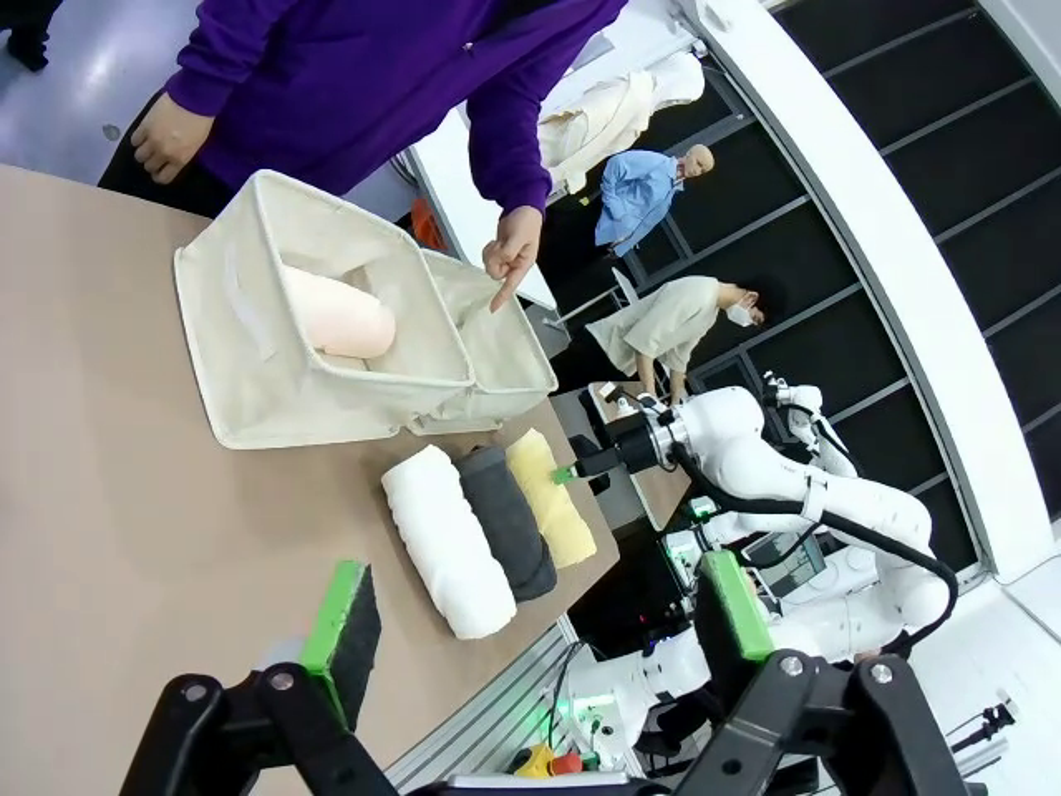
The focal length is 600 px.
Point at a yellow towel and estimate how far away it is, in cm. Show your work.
Pixel: (569, 538)
Edge pixels: (520, 438), (578, 561)
Size in pixels = √((578 − 520)² + (561 − 438)²) = 136 px
True size ≈ 20.9 cm
Depth = focal length × true size ÷ size in pixels = 600 × 20.9 ÷ 136 = 92.2 cm
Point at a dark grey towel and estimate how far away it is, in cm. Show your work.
Pixel: (491, 490)
Edge pixels: (474, 452), (541, 594)
Size in pixels = √((541 − 474)² + (594 − 452)²) = 157 px
True size ≈ 20.1 cm
Depth = focal length × true size ÷ size in pixels = 600 × 20.1 ÷ 157 = 76.8 cm
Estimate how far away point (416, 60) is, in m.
0.585
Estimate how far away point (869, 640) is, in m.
0.801
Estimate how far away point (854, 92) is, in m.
3.642
